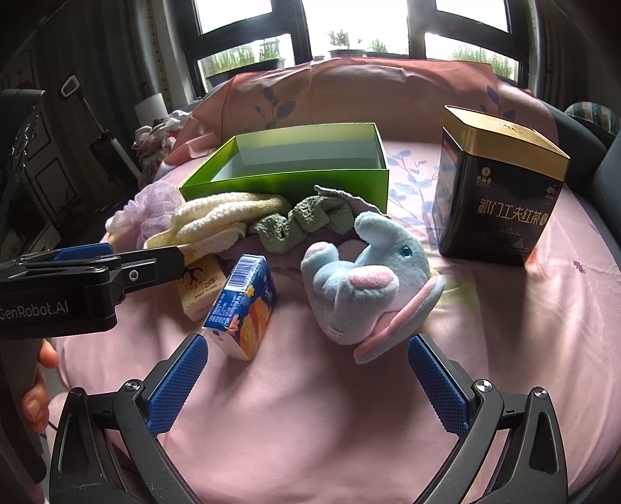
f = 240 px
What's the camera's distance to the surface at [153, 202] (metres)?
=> 0.251 m.
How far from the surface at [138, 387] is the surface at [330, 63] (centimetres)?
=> 72.2 cm.
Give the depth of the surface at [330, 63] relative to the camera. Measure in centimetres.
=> 46.9 cm.
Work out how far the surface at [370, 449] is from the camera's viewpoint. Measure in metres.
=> 0.122 m.
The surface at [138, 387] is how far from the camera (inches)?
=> 2.4 in.
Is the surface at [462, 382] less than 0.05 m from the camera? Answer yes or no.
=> No.
